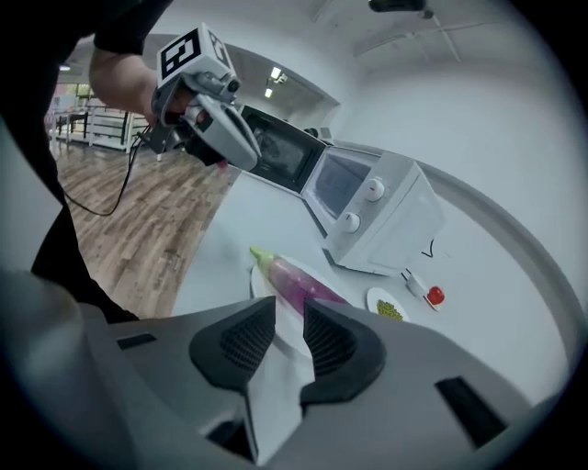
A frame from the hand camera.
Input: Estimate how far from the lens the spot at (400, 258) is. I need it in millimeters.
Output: It's 318 mm away.
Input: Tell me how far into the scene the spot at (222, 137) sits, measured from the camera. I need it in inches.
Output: It's about 4.7 in away.
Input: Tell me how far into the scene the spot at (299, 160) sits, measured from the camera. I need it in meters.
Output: 0.541 m, roughly.
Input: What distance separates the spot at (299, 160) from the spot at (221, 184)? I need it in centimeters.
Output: I get 204.2 cm.
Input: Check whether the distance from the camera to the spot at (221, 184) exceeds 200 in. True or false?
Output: false
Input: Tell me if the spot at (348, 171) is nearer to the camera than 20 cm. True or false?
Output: false
